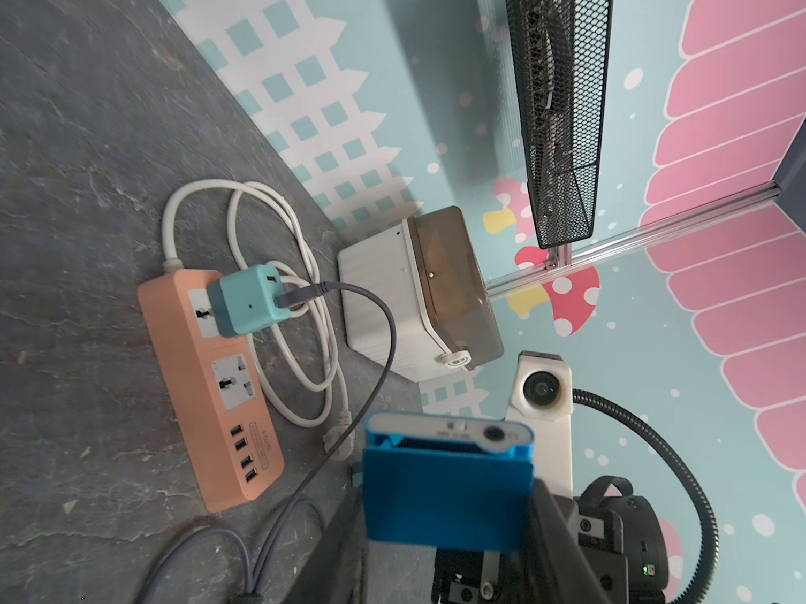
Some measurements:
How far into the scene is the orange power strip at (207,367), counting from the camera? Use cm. roughly 24.3 cm
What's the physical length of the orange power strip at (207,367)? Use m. roughly 0.154 m
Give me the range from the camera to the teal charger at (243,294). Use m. roughly 0.257 m
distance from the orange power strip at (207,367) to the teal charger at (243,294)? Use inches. roughly 2.0 in
